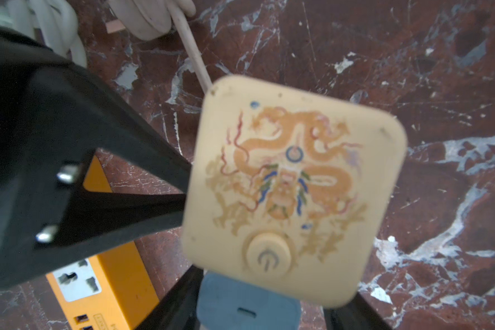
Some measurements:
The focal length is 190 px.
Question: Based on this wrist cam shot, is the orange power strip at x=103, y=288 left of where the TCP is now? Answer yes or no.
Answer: yes

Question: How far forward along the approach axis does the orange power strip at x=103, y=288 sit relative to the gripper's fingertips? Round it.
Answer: 2 cm

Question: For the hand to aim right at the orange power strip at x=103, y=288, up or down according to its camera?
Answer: down

